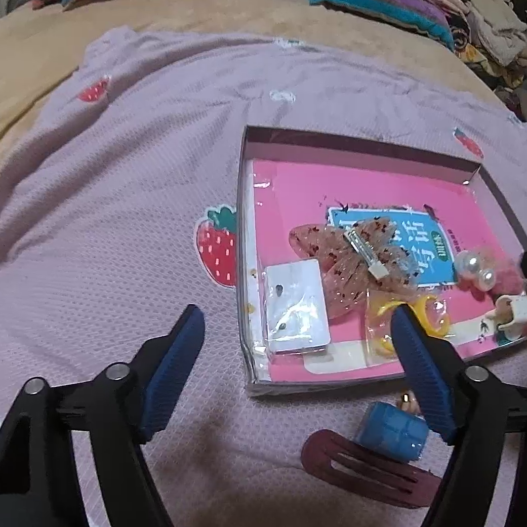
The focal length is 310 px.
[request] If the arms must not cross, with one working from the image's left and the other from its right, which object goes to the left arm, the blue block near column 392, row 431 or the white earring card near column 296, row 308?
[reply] the white earring card
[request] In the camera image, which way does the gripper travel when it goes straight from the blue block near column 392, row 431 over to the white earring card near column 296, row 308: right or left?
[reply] left
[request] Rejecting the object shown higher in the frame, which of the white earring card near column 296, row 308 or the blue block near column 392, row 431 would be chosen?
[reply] the blue block
